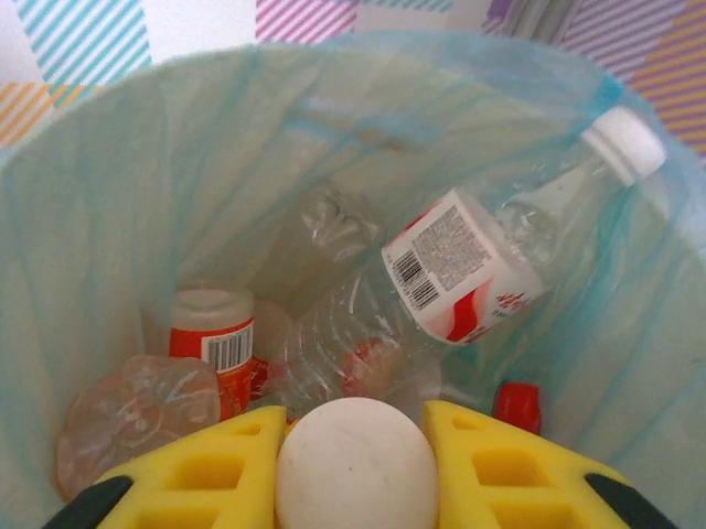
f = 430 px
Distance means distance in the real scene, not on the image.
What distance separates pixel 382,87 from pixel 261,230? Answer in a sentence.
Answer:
As the crow flies, pixel 382,87 to pixel 261,230 is 10.2 cm.
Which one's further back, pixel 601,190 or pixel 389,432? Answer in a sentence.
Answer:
Out of pixel 601,190 and pixel 389,432, the one further from the camera is pixel 601,190.
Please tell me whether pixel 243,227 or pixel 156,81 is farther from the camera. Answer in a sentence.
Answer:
Seen from the camera, of pixel 243,227 and pixel 156,81 the further one is pixel 243,227.
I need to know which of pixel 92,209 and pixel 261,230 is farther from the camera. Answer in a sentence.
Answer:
Seen from the camera, of pixel 92,209 and pixel 261,230 the further one is pixel 261,230.
